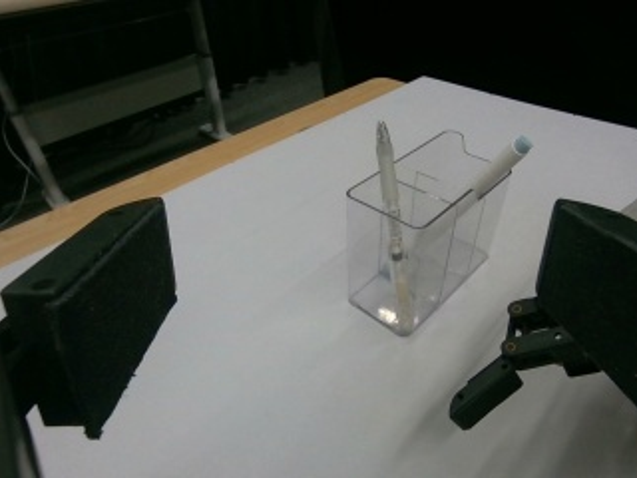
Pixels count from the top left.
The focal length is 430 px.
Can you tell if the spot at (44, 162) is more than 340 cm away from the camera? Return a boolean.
false

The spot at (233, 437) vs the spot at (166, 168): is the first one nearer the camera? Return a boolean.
true

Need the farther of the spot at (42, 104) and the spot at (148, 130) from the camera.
the spot at (148, 130)

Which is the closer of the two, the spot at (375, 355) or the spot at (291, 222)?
the spot at (375, 355)

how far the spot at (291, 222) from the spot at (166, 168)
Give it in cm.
23.4 cm

